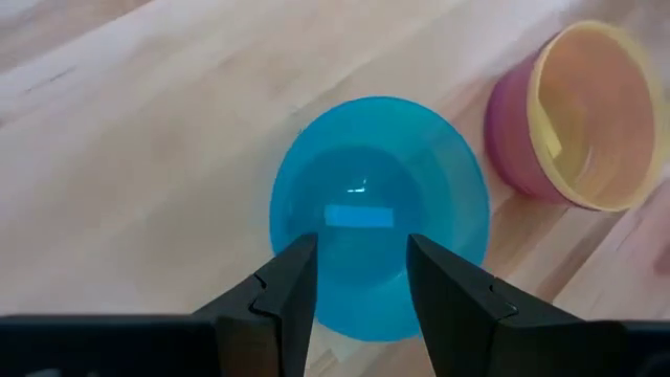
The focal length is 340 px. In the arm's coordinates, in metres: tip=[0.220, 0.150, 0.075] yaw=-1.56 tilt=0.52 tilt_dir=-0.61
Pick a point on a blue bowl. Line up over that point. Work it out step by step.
Blue bowl: at (380, 181)
Going straight down, the gripper lands at: (304, 234)
Error right in the picture ≈ 0.048 m
Error up in the picture ≈ 0.032 m
Picture right, in the arm's axes = (cos(yaw), sin(yaw)) = (cos(-1.56), sin(-1.56)) = (0.011, -1.000)
Picture up, in the arm's axes = (-sin(yaw), cos(yaw)) = (1.000, 0.011)
Move = error right * picture right + error up * picture up = 0.048 * (0.011, -1.000) + 0.032 * (1.000, 0.011) = (0.033, -0.048) m
Goal = tip + move = (0.220, 0.150) + (0.033, -0.048) = (0.253, 0.102) m
Distance to move = sqrt(0.033^2 + (-0.048)^2) = 0.058 m
Lined up already (within 0.02 m)? 0.058 >= 0.02, so no
